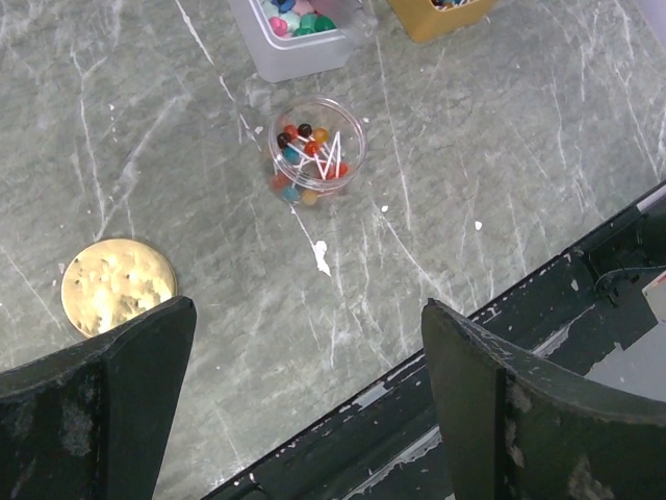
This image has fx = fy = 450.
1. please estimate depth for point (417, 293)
Roughly 43.6 cm
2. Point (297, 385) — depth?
Roughly 38.3 cm
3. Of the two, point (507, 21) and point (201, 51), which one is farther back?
Point (507, 21)
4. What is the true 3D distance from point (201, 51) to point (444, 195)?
Roughly 27.8 cm
